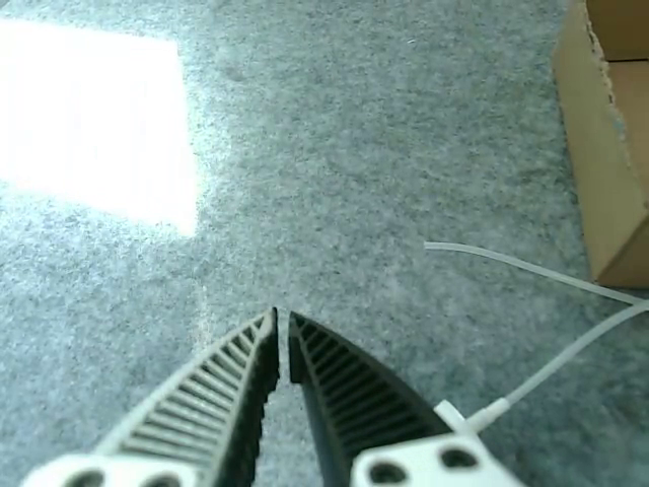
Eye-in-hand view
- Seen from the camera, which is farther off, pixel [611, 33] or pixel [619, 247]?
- Depth comparison of pixel [611, 33] and pixel [619, 247]: the farther is pixel [611, 33].
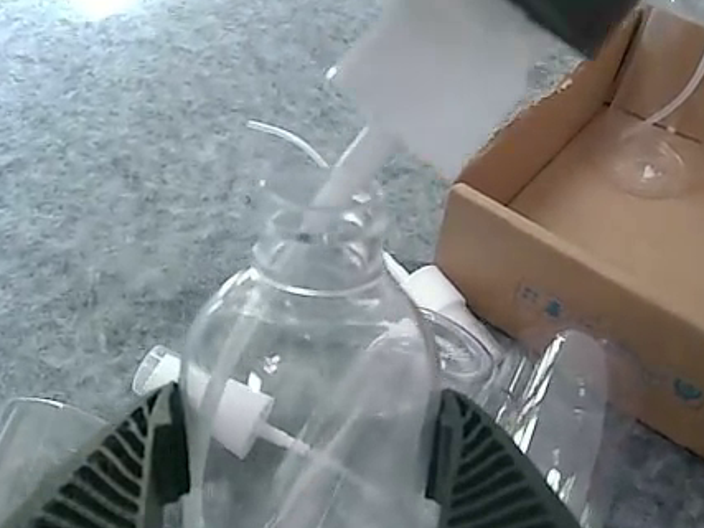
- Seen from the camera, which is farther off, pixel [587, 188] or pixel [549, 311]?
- Depth comparison of pixel [587, 188] and pixel [549, 311]: the farther is pixel [587, 188].
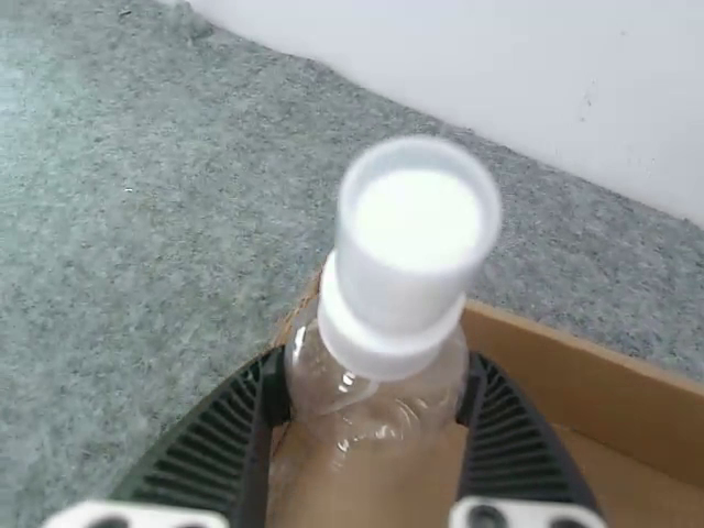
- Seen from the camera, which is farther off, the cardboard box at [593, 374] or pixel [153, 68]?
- Depth comparison of the cardboard box at [593, 374] and pixel [153, 68]: the farther is pixel [153, 68].
